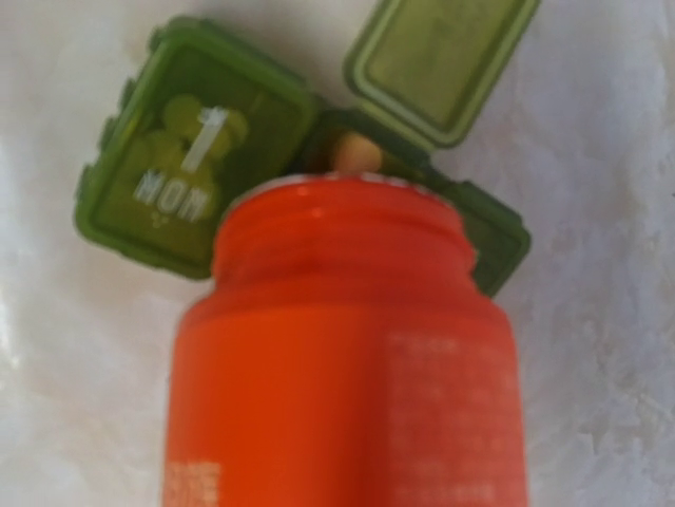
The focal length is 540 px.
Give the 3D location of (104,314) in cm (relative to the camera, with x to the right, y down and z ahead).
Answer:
(-5.0, 1.3, 11.2)

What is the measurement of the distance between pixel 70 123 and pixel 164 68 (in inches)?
1.20

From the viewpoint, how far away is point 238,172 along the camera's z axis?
0.09m

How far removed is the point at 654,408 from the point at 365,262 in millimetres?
226

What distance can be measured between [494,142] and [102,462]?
13.0 cm

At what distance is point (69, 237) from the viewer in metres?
0.10

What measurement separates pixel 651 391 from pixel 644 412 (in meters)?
0.01

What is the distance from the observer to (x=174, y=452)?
0.06 m

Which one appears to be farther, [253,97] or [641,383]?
[641,383]

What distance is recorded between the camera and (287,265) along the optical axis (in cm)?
6.6

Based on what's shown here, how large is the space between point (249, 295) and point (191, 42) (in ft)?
0.14

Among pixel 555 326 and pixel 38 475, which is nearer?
pixel 38 475

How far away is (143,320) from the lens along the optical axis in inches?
4.58

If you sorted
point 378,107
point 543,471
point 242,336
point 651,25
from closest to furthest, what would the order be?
point 242,336 < point 378,107 < point 651,25 < point 543,471

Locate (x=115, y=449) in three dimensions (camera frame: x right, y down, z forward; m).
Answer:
(-0.054, 0.049, 0.124)

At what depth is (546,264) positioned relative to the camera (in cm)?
16.0

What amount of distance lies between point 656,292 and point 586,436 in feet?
0.22

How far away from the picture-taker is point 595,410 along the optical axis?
0.659 ft

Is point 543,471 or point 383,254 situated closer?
point 383,254

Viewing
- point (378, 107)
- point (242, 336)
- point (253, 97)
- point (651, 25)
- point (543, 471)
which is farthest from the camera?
point (543, 471)

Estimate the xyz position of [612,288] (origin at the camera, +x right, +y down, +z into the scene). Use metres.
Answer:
(0.099, 0.012, 0.178)

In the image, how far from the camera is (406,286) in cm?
6.1

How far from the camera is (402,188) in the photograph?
0.07 m
